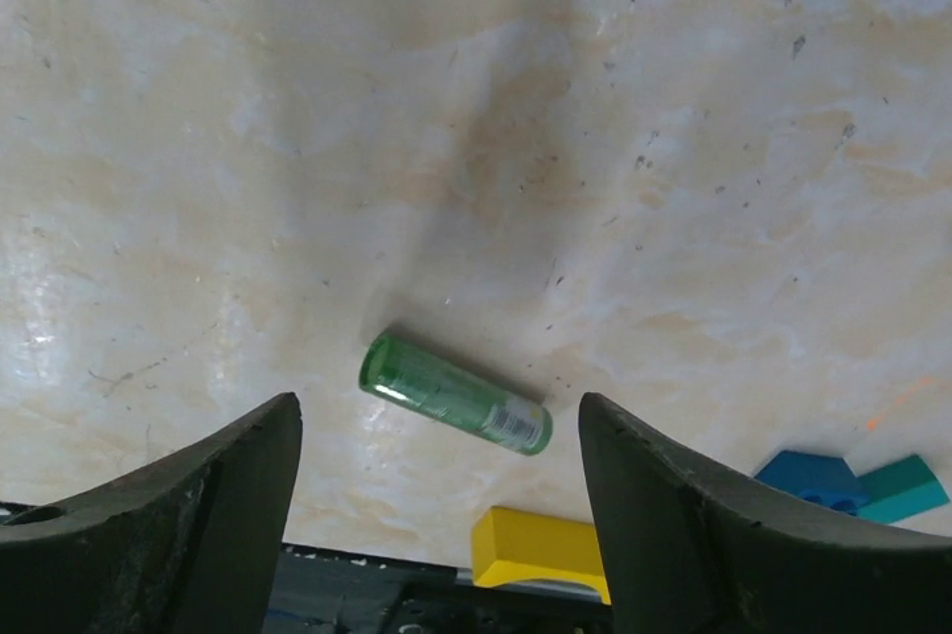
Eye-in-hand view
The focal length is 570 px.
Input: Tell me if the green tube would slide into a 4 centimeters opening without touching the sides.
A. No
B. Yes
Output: B. Yes
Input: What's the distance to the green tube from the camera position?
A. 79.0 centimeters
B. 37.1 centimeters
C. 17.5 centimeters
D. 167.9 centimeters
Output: C. 17.5 centimeters
